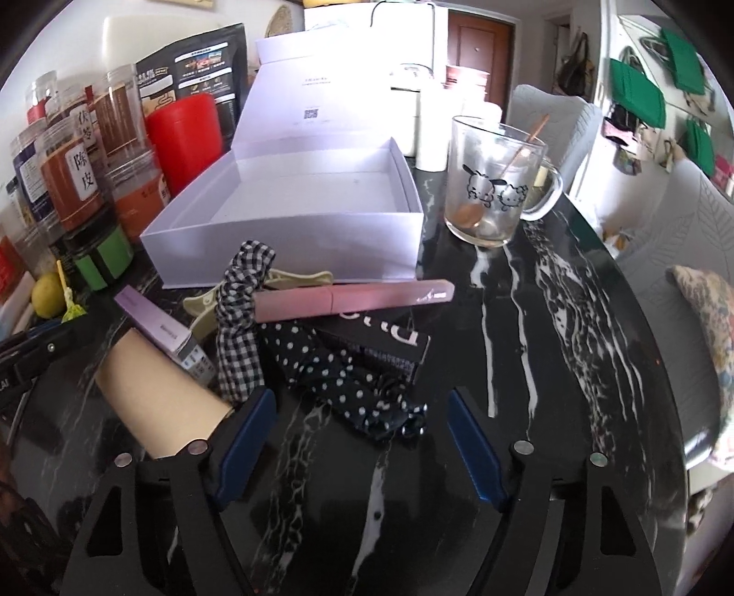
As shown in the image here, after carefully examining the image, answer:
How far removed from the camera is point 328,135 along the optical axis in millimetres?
311

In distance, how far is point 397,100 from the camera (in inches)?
13.18

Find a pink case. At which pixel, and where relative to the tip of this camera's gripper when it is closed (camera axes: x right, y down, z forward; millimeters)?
(353, 297), offset (-5, -45, 27)

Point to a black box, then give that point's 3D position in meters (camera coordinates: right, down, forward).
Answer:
(381, 344), at (0.011, 0.016, 0.143)

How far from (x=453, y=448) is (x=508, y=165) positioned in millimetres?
199

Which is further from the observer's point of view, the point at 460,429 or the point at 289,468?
the point at 289,468

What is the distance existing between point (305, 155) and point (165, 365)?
31.9 cm

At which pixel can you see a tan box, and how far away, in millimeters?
(156,390), 109 millimeters

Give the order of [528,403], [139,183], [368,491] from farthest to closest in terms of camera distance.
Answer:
1. [139,183]
2. [528,403]
3. [368,491]

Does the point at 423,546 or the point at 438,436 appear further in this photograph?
the point at 438,436

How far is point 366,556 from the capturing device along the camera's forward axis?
9.5 cm

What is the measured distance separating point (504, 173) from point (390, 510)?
0.234 metres

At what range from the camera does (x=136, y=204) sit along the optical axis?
0.223 metres

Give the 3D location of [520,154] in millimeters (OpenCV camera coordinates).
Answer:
(120, -120, 163)

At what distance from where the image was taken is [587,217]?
1377 mm

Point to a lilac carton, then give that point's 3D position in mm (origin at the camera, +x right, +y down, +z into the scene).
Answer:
[161, 329], at (-103, 9, 119)

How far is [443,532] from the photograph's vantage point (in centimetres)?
10.0

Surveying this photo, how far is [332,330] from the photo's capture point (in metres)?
0.151

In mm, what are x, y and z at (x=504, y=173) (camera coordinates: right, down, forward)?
(111, -108, 178)

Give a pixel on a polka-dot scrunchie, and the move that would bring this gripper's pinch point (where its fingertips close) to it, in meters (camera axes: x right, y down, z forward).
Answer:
(349, 381), offset (-0.007, -0.004, 0.005)

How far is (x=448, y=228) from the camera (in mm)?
256

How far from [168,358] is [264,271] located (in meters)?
0.072
